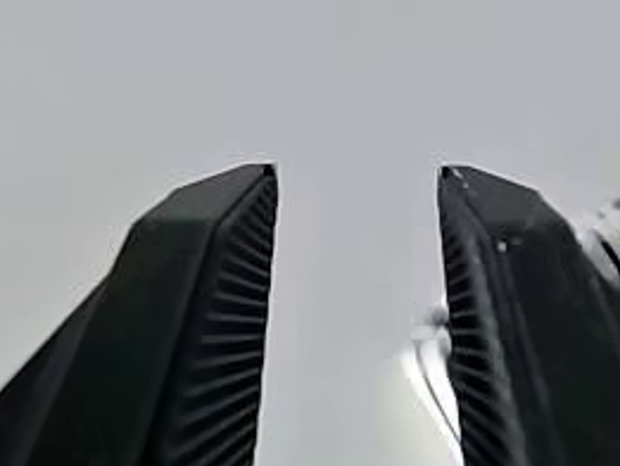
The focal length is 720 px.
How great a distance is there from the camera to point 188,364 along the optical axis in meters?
0.064

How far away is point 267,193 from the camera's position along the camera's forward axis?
8.9 cm

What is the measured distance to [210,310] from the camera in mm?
68

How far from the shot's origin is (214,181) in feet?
0.291

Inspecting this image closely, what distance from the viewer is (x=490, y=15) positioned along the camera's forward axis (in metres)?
0.169

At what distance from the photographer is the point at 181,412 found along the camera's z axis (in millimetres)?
62

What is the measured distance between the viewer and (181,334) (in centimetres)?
6.5

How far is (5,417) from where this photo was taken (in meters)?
0.062

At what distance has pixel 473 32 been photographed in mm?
167
